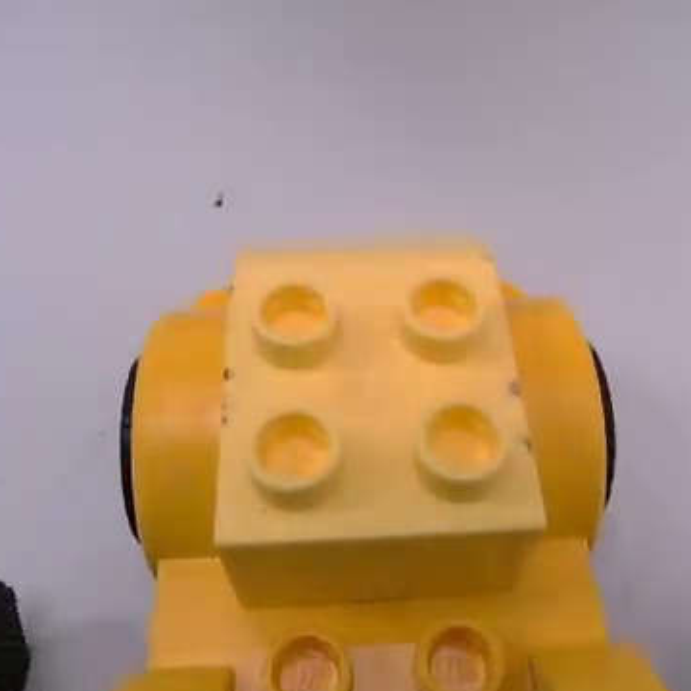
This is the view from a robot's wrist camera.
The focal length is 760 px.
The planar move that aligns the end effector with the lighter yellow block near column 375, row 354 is 0.1 centimeters to the left and 3.8 centimeters up.
